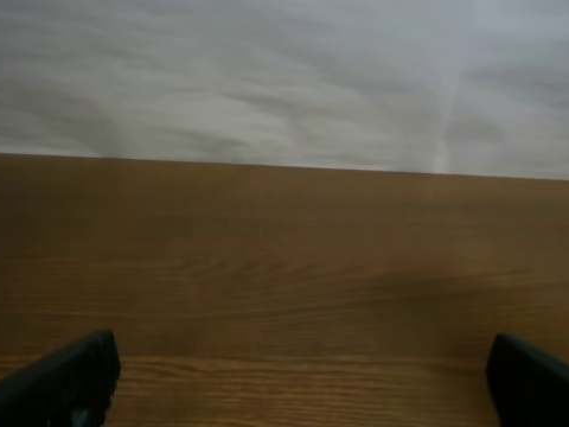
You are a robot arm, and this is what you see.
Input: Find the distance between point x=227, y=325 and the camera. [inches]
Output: 13.4 inches.
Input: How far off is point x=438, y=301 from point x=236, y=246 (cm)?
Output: 22.4 centimeters.
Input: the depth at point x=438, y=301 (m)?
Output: 0.375 meters.
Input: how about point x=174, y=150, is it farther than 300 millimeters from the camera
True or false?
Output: True.
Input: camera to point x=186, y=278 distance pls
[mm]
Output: 392 millimeters.
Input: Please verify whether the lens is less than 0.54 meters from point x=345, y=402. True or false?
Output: True.
